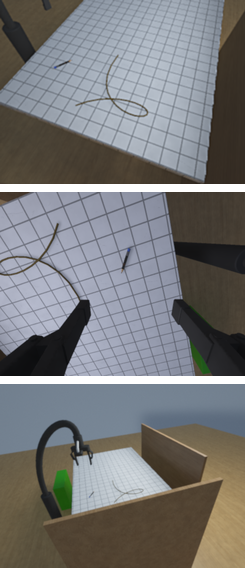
Depth-wise, of the spot at (19,298) and the spot at (9,232), the nearer is the spot at (9,232).
Seen from the camera, the spot at (233,289) lies at a depth of 1411 mm.
From the camera's viewpoint, the closer of the spot at (54,218) and the spot at (200,198) is the spot at (54,218).
